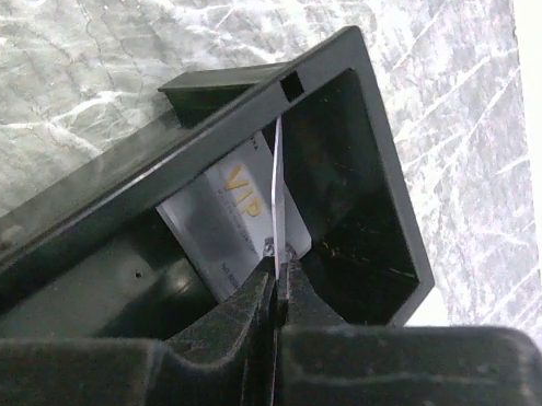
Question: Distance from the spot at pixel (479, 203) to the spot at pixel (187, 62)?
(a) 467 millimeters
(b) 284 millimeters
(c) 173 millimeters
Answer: b

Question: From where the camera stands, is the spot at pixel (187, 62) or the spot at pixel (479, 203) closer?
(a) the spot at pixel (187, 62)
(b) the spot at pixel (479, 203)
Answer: a

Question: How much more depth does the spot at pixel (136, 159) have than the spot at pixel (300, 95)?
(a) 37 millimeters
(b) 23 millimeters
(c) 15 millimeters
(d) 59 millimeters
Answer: a

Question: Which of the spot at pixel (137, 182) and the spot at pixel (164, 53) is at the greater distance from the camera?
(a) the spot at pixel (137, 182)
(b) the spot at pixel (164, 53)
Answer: b

